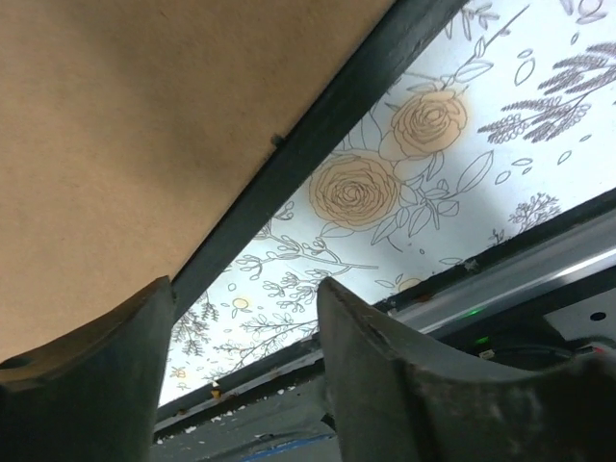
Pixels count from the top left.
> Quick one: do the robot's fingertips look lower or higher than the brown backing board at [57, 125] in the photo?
Lower
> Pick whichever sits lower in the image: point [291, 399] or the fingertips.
Point [291, 399]
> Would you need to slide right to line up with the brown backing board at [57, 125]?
No
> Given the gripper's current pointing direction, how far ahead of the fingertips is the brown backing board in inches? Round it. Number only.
3
